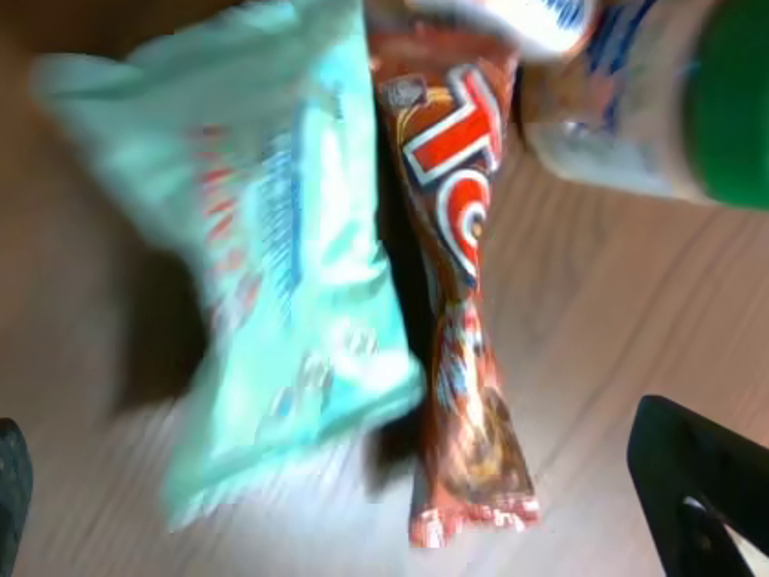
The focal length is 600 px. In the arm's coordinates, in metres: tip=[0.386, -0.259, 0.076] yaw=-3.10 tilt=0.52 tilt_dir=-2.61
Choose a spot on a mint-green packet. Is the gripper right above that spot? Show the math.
Mint-green packet: pixel (284, 266)
Where the gripper would land: (212, 351)
Error right in the picture ≈ 0.019 m
Error up in the picture ≈ 0.019 m
Picture right, in the arm's axes = (cos(yaw), sin(yaw)) = (cos(-3.10), sin(-3.10)) = (-0.999, -0.042)
Picture up, in the arm's axes = (-sin(yaw), cos(yaw)) = (0.042, -0.999)
Move = error right × picture right + error up × picture up = 0.019 × (-0.999, -0.042) + 0.019 × (0.042, -0.999) = (-0.018, -0.020) m
New position = tip + move = (0.386, -0.259) + (-0.018, -0.020) = (0.368, -0.279) m
Length of the move = √((-0.018)² + (-0.020)²) = 0.027 m
Lined up (within 0.02 m)? 0.027 ≥ 0.02, so no
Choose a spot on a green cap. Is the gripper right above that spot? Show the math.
Green cap: pixel (724, 92)
Where the gripper would land: (212, 351)
Error right in the picture ≈ 0.125 m
Error up in the picture ≈ 0.063 m
Picture right, in the arm's axes = (cos(yaw), sin(yaw)) = (cos(-3.10), sin(-3.10)) = (-0.999, -0.042)
Picture up, in the arm's axes = (-sin(yaw), cos(yaw)) = (0.042, -0.999)
Move = error right × picture right + error up × picture up = 0.125 × (-0.999, -0.042) + 0.063 × (0.042, -0.999) = (-0.122, -0.068) m
New position = tip + move = (0.386, -0.259) + (-0.122, -0.068) = (0.264, -0.327) m
Length of the move = √((-0.122)² + (-0.068)²) = 0.140 m
Lined up (within 0.02 m)? 0.140 ≥ 0.02, so no
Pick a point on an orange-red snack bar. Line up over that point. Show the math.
Orange-red snack bar: pixel (458, 284)
Where the gripper would land: (212, 351)
Error right in the picture ≈ 0.075 m
Error up in the picture ≈ 0.008 m
Picture right, in the arm's axes = (cos(yaw), sin(yaw)) = (cos(-3.10), sin(-3.10)) = (-0.999, -0.042)
Picture up, in the arm's axes = (-sin(yaw), cos(yaw)) = (0.042, -0.999)
Move = error right × picture right + error up × picture up = 0.075 × (-0.999, -0.042) + 0.008 × (0.042, -0.999) = (-0.075, -0.011) m
New position = tip + move = (0.386, -0.259) + (-0.075, -0.011) = (0.311, -0.270) m
Length of the move = √((-0.075)² + (-0.011)²) = 0.076 m
Lined up before moving (within 0.02 m)? 0.076 ≥ 0.02, so no
